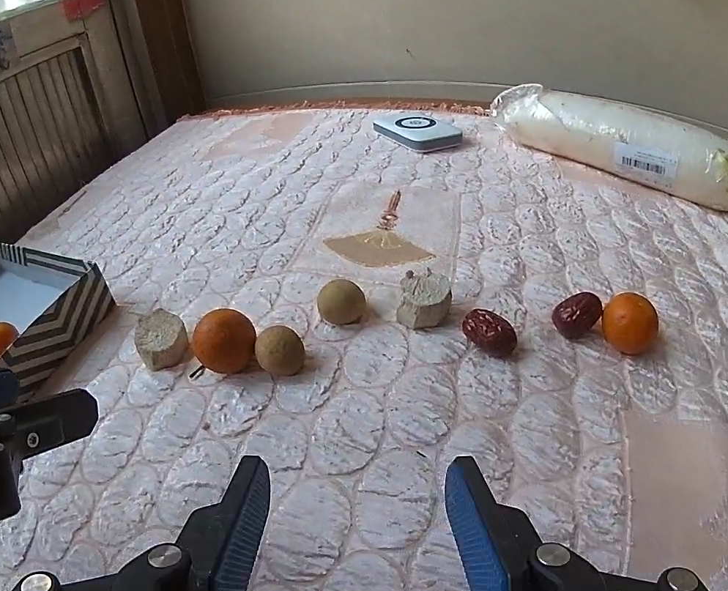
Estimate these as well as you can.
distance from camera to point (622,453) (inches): 6.4
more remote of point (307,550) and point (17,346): point (17,346)
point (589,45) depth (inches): 22.9
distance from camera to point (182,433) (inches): 7.6
